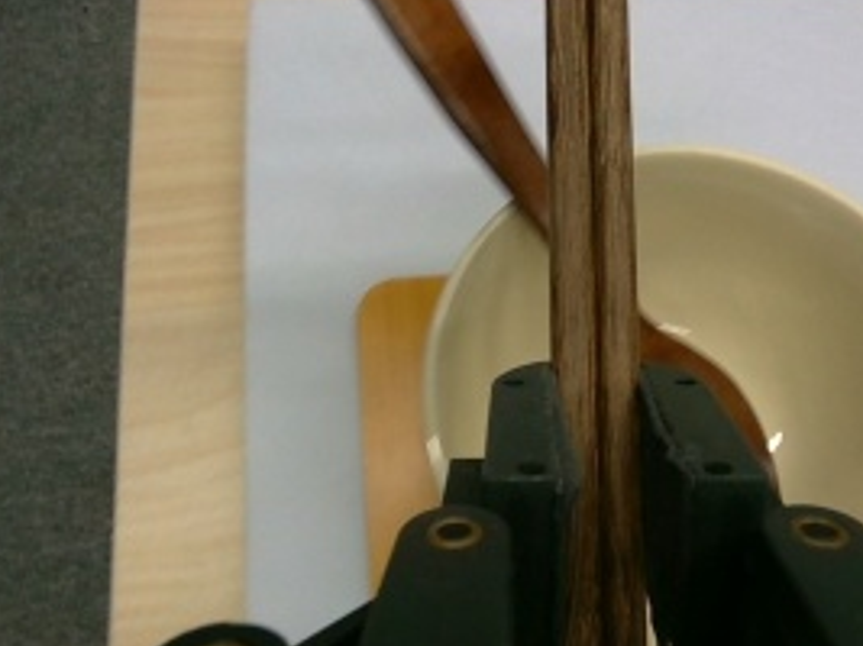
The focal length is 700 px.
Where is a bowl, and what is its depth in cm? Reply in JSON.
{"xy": [780, 282], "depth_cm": 18.6}
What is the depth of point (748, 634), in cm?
7.3
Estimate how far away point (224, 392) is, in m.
0.222
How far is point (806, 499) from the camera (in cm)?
18.7
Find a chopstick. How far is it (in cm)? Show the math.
Location: (596, 347)
Endpoints: (558, 371), (639, 369)
Size in pixels = √((639 - 558)² + (371 - 369)²) = 81 px
Physical size ≈ 1.0 cm
Depth = focal length · physical size / size in pixels = 700 · 1.0 / 81 = 8.6 cm
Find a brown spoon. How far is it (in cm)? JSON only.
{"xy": [509, 146], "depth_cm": 14.5}
